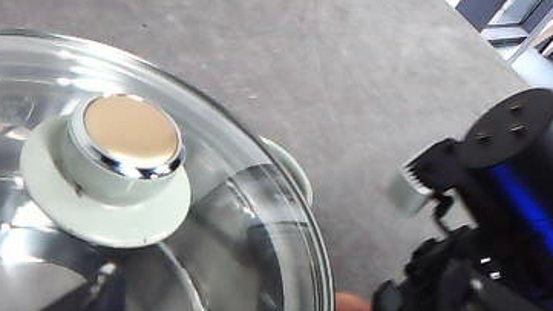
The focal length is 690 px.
1. What forward advance puts the fingertips level with the lid at pixel 14,239, in centimeters? Digits only.
22.7
2. The lid at pixel 14,239 - right of the hand or not?
No.
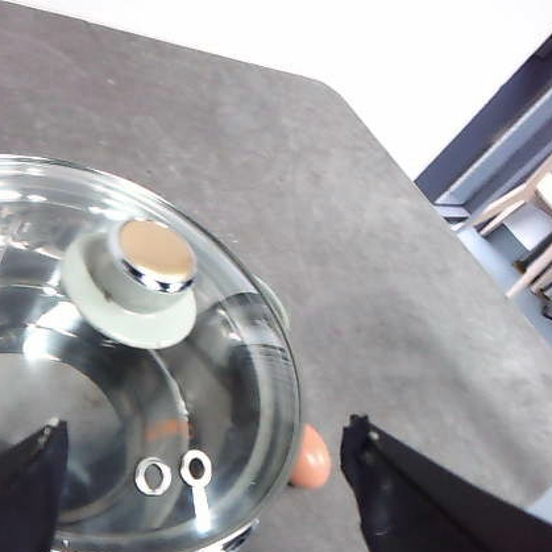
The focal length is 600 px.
3. What forward advance puts the fingertips level with the lid at pixel 79,357, in centimeters? Digits only.
26.0
4. The lid at pixel 79,357 - right of the hand or not?
No.
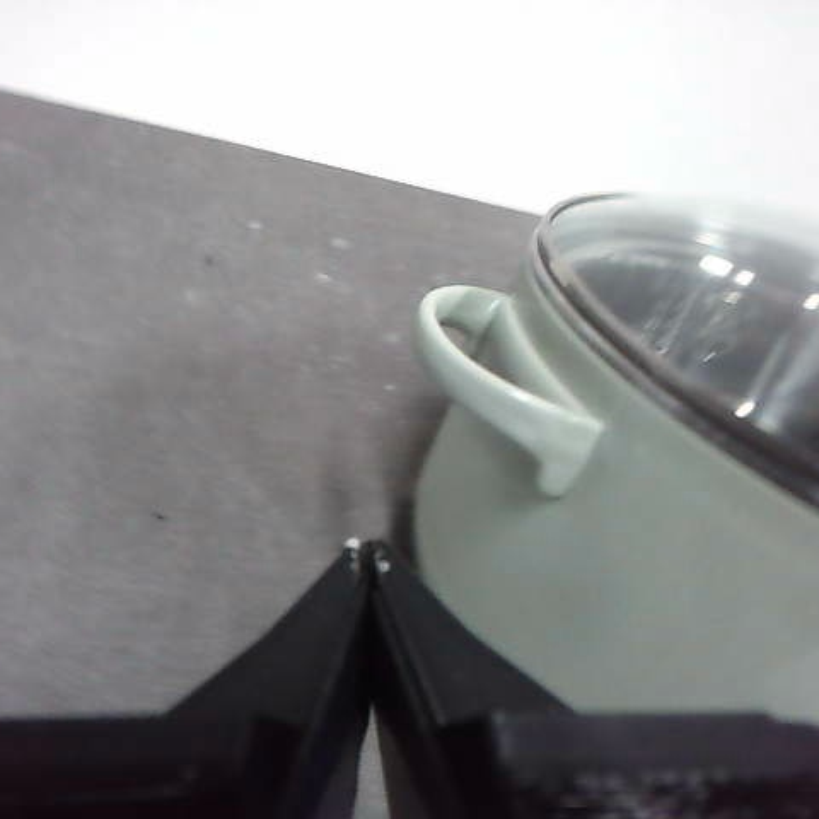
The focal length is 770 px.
5. What forward advance puts the fingertips level with the lid at pixel 731,333, in centimeters? Digits only.
20.9
6. The lid at pixel 731,333 - right of the hand or not?
Yes.
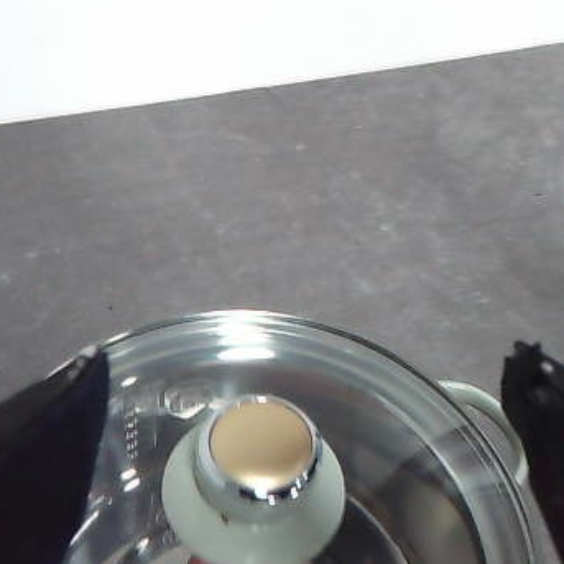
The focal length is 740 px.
7. What forward advance puts the fingertips level with the lid at pixel 428,482, in centimeters? Digits only.
18.0
8. The lid at pixel 428,482 - right of the hand or not?
Yes.
